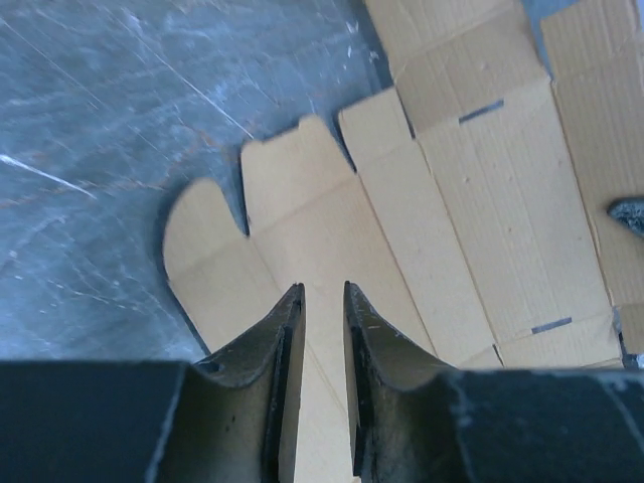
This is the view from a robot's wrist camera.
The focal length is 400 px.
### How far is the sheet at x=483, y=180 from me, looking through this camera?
roughly 27.7 cm

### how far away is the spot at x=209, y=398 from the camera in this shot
roughly 4.4 cm

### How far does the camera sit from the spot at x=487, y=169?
roughly 27.4 cm

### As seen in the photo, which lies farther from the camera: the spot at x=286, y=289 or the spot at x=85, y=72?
the spot at x=286, y=289

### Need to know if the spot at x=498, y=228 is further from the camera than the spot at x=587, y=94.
yes

